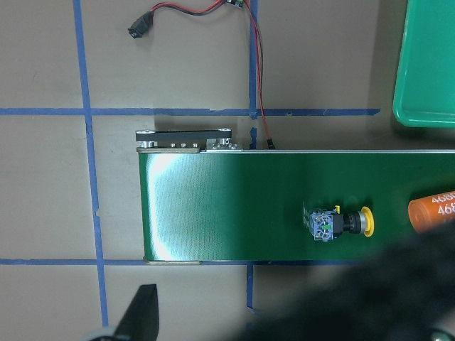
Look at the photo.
Is the orange cylinder at pixel <431, 211> rightward of where the gripper currently is? Write 1 for yes and 0 for no.
=> 1
Teleop check — nudging the hand 8 in forward, would it still be short of the orange cylinder at pixel <431, 211>? Write 1 for yes and 0 for no.
=> 1
